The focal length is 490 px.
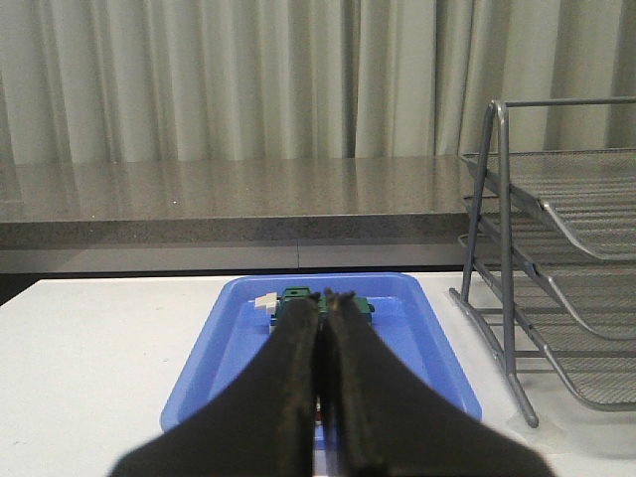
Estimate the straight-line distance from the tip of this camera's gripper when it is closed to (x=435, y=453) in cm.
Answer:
6.3

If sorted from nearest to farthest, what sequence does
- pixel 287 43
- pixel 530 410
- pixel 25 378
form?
1. pixel 530 410
2. pixel 25 378
3. pixel 287 43

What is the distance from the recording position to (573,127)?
1277 mm

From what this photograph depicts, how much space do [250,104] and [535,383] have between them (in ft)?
3.046

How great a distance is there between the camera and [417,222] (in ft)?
2.398

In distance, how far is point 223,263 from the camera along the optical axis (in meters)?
0.763

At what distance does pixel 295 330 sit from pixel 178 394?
1.252 ft

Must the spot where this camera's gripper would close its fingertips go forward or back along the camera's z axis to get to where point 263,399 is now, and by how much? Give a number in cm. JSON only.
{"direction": "back", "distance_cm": 4.9}

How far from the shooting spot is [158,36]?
1194 millimetres

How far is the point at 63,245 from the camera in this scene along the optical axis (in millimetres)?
762

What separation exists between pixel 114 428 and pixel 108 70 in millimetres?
1020

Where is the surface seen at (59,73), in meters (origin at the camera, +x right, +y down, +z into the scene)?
(-0.634, -0.356, 1.210)

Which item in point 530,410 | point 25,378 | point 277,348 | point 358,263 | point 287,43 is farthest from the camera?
point 287,43

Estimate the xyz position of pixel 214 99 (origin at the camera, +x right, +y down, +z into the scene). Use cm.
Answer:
(-26.1, -29.7, 122.6)

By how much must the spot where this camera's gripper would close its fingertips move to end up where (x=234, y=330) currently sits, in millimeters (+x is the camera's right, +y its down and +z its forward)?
(-100, 100, 466)

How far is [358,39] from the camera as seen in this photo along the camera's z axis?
3.861ft

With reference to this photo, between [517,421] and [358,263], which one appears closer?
[517,421]

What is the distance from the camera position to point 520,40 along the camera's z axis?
3.977 ft

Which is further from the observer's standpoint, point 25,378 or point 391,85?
point 391,85

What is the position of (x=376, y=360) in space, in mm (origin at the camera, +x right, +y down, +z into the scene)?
(10, 24, 83)

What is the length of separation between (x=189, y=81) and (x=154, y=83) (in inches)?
4.07

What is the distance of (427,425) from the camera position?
6.3 centimetres

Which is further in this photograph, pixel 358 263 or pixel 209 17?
pixel 209 17

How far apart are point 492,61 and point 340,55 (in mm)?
377

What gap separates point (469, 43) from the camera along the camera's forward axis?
1.185 metres

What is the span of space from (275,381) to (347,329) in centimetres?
2.4

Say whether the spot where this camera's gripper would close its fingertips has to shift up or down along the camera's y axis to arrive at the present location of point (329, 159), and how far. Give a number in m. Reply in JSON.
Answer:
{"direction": "up", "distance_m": 0.180}
